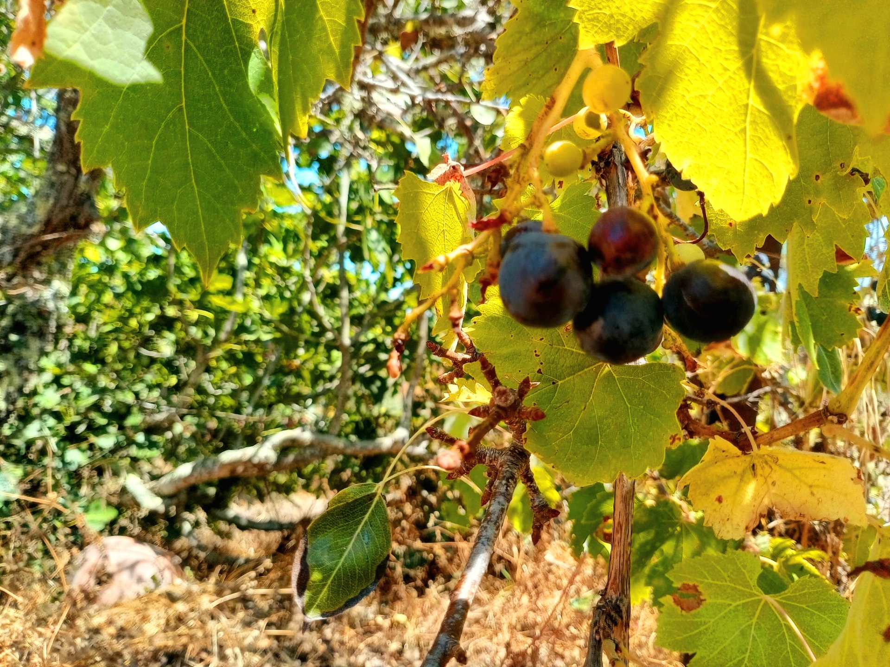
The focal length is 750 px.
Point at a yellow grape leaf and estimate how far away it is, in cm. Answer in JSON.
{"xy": [772, 487], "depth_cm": 18.5}
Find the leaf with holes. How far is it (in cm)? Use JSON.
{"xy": [584, 399], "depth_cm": 15.9}
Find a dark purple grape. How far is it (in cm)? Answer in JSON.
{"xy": [544, 278], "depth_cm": 12.1}
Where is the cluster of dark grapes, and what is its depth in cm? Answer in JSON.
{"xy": [618, 288], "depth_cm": 12.8}
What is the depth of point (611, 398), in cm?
15.9
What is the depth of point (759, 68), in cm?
12.0
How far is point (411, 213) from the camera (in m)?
0.19
